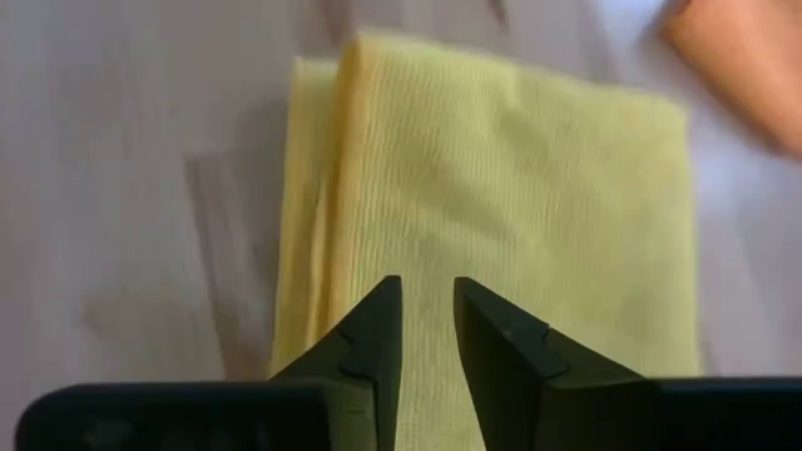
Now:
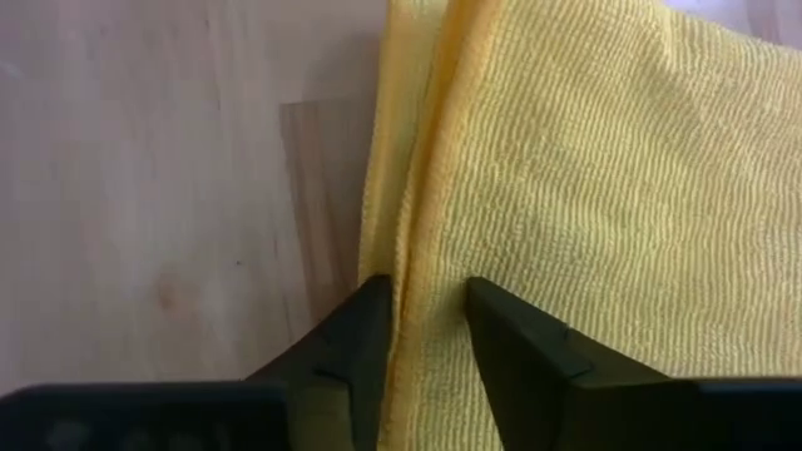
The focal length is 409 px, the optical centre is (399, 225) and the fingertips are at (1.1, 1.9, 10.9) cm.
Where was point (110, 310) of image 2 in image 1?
[51, 329]
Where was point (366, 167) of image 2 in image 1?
[281, 205]
